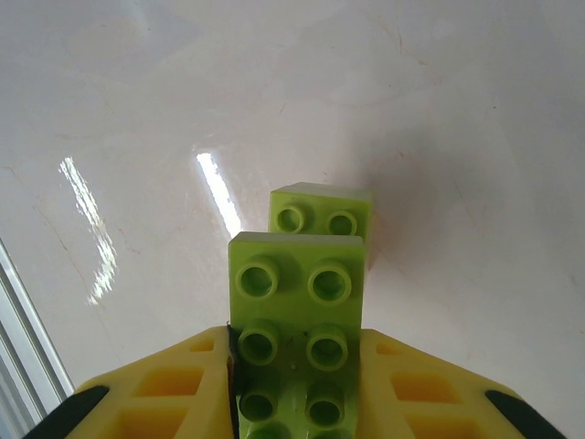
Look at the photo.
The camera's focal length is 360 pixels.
Between pixel column 207, row 319 and pixel column 524, row 359, which is at greater depth? pixel column 207, row 319
If I'm looking through this camera, how far away is pixel column 415, row 300 (cm)? 18.4 cm
How far into the scene is pixel column 190, row 29, counting from the camera (cm)? 19.2 cm
how far away is pixel column 242, row 77 from the camera in this shot
Use cm. 18.9 cm
Distance of pixel column 190, row 29 relative to pixel column 105, row 389 (cm)? 18.6 cm
Okay, pixel column 228, row 126 versus pixel column 105, row 389: which one's closer to the camera? pixel column 105, row 389
Please give distance of pixel column 207, row 319 from pixel column 228, row 126. Use cm. 11.8 cm
